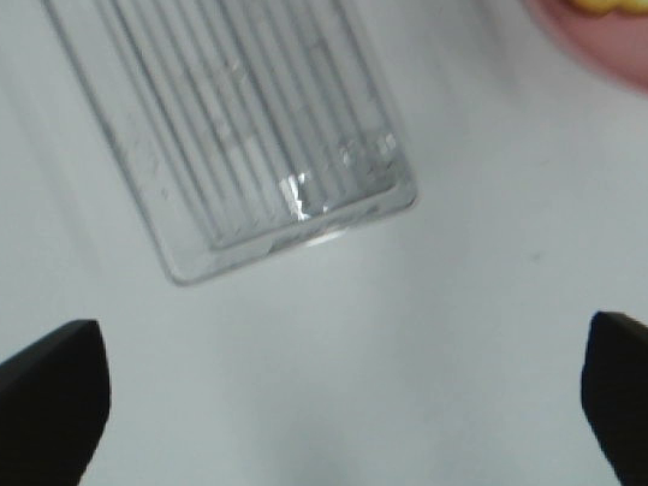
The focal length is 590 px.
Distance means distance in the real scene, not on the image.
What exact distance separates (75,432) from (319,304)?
0.239m

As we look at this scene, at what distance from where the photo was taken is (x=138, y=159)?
1.117ft

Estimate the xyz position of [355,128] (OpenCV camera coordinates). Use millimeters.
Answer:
(17, -64, 328)

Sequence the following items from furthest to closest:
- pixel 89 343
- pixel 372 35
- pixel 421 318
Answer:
pixel 421 318 > pixel 372 35 > pixel 89 343

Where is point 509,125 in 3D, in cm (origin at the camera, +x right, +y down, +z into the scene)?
(10.2, -6.4, 32.0)

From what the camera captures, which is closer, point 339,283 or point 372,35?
point 372,35

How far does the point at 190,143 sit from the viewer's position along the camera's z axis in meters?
0.337

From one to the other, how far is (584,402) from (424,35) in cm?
24.2

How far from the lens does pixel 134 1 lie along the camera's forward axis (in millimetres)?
326

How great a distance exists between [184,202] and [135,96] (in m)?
0.065

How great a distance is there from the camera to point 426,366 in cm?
34.7

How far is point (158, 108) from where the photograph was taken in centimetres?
33.5

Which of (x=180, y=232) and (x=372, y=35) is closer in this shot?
(x=372, y=35)

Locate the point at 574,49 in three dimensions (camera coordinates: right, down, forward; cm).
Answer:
(12.7, -9.8, 29.3)

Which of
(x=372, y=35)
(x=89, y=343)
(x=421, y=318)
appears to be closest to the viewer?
(x=89, y=343)

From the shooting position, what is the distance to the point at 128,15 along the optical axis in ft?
1.075

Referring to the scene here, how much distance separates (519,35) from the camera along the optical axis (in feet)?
1.022

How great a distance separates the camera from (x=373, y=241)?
337 millimetres

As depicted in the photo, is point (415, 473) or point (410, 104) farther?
point (415, 473)

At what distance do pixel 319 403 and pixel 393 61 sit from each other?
201 millimetres

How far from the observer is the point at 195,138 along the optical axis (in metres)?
0.336

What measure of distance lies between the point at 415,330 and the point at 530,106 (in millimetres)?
141

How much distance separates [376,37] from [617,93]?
5.24 inches
